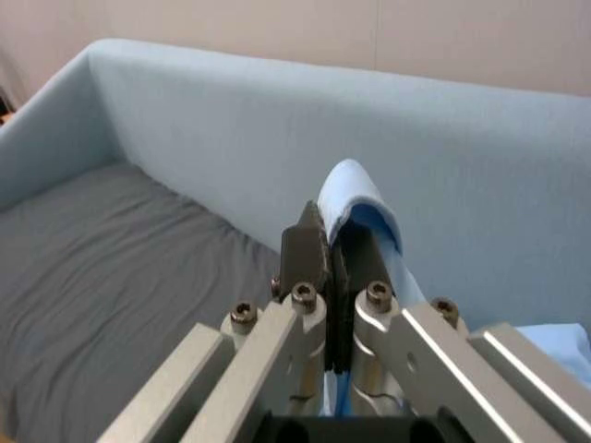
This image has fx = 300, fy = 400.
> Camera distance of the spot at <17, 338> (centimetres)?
65.9 cm.
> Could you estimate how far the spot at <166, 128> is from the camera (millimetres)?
1050 mm.
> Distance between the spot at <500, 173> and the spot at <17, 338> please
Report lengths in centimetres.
99.9 cm.
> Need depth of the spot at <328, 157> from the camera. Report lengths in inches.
26.7 in.
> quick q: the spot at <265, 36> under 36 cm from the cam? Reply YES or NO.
NO.
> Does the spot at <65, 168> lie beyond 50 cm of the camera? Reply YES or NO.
YES.
